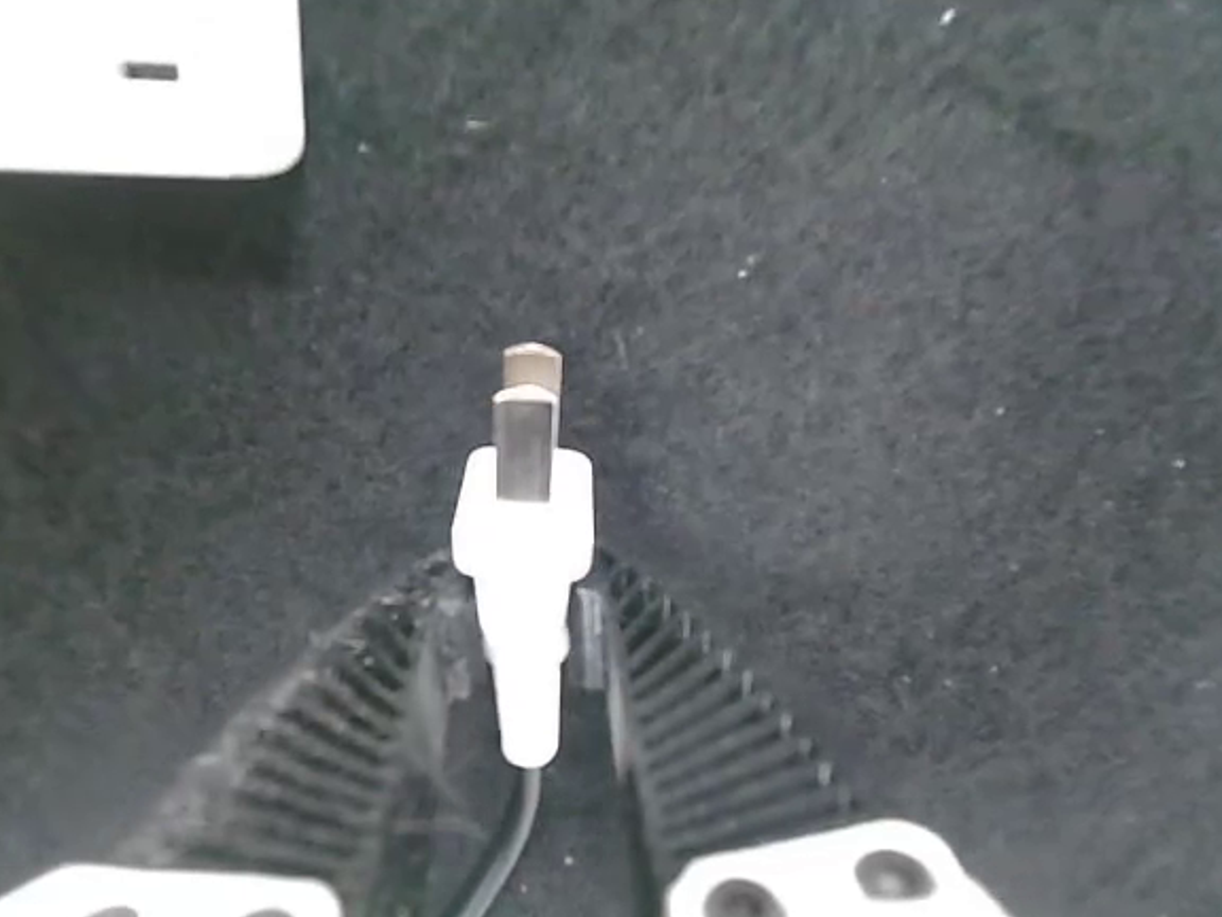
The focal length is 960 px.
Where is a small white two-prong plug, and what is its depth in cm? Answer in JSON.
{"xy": [522, 518], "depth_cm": 11.0}
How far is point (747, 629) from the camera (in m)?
0.128
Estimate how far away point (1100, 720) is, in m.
0.137
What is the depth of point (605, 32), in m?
0.107
